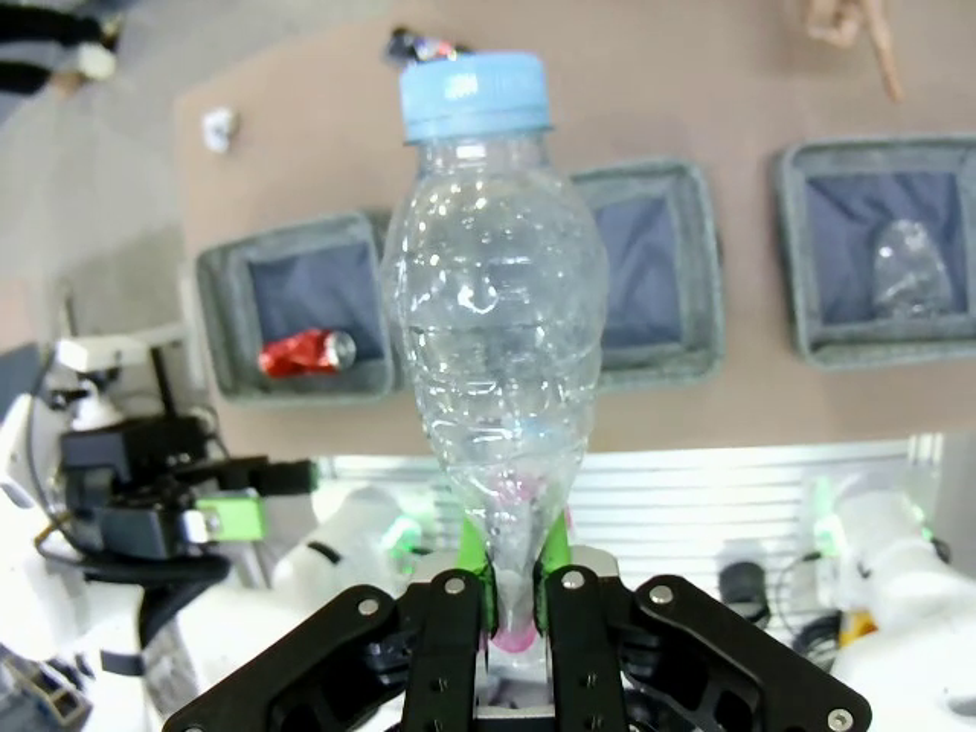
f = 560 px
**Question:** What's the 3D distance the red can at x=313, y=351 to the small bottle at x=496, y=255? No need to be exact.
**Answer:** approx. 25 inches

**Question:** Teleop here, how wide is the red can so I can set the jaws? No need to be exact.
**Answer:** approx. 2 inches

